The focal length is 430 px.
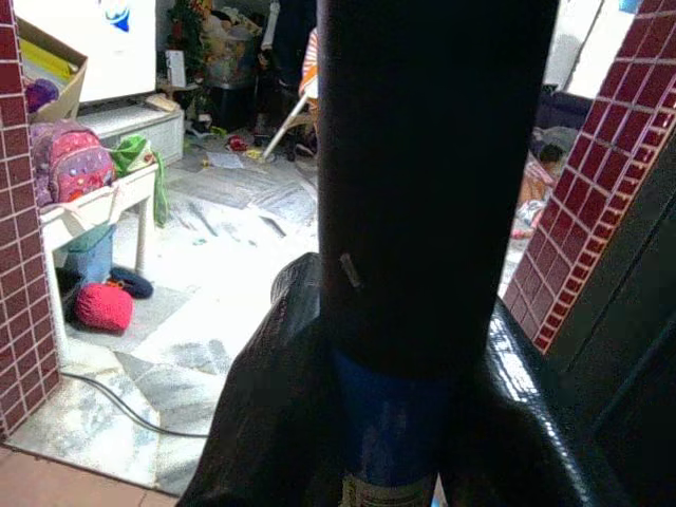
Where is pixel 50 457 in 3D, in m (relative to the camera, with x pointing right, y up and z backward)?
(-0.568, -0.416, -0.856)

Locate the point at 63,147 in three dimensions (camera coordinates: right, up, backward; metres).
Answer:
(-0.596, 0.224, -0.939)

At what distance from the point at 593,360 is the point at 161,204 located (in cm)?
123.6

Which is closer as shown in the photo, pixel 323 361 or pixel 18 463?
pixel 323 361

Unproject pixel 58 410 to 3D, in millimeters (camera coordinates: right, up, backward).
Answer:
(-607, -353, -940)

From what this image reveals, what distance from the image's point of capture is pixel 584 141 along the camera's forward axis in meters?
0.63

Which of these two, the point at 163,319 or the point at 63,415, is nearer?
the point at 63,415

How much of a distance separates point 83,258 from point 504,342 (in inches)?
52.74

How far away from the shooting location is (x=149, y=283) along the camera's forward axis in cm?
131.6

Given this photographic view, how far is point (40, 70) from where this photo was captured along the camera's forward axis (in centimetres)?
107.4

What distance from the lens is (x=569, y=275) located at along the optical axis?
1.909 feet

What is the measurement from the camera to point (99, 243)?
4.085 feet

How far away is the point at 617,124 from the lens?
1.829 feet

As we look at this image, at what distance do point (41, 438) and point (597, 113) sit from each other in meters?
1.17

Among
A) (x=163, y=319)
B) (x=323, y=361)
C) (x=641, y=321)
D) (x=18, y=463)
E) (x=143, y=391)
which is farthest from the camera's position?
(x=163, y=319)

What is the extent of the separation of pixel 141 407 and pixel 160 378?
0.294 ft

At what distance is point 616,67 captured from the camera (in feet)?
1.93

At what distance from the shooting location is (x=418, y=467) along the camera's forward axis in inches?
2.65

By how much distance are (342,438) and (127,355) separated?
47.09 inches

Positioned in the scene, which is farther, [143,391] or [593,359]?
[143,391]

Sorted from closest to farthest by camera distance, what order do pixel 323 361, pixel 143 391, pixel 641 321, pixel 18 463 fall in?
pixel 323 361, pixel 641 321, pixel 18 463, pixel 143 391

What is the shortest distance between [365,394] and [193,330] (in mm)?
1258

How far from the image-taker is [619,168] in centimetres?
53.2
